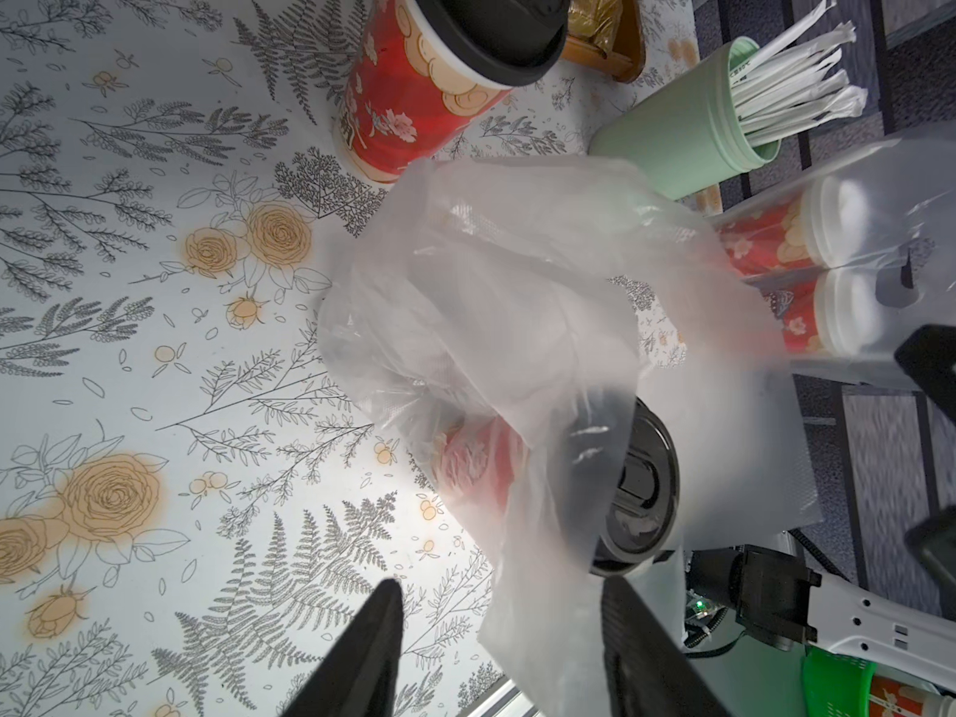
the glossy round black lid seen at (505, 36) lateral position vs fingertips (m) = right: 0.004
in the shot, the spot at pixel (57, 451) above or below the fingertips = above
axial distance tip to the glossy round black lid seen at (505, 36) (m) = 0.153
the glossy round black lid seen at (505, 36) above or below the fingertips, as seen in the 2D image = above
